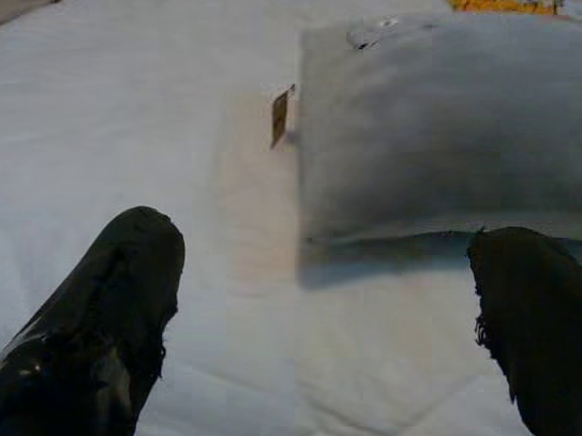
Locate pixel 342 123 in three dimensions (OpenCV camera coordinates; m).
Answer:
(0.038, -0.069, 0.317)

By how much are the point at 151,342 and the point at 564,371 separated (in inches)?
2.73

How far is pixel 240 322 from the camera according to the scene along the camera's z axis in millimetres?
301

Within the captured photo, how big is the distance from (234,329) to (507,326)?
234 millimetres

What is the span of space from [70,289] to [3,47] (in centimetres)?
65.4

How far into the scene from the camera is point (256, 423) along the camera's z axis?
276 millimetres

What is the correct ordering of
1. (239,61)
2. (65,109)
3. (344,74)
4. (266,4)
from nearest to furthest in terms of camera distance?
(344,74) → (65,109) → (239,61) → (266,4)

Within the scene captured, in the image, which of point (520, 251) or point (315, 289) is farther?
point (315, 289)

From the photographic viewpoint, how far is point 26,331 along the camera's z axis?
62mm

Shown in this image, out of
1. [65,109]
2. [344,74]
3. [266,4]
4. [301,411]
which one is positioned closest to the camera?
[301,411]

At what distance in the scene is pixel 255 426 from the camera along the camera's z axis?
27.5 cm

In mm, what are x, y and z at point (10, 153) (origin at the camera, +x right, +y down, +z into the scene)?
(-261, -60, 401)

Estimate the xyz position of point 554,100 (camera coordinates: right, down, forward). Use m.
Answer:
(0.169, -0.076, 0.273)

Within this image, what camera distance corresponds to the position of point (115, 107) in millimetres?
479

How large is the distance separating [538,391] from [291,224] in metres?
0.294

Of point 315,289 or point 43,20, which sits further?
point 43,20

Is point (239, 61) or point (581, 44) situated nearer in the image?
point (581, 44)

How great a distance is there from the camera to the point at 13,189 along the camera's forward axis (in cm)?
36.7

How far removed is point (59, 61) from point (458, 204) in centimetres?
52.9

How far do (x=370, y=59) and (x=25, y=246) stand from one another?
0.300 metres

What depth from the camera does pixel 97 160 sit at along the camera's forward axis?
406mm

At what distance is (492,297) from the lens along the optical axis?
0.305 feet

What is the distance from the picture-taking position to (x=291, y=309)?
0.310 m
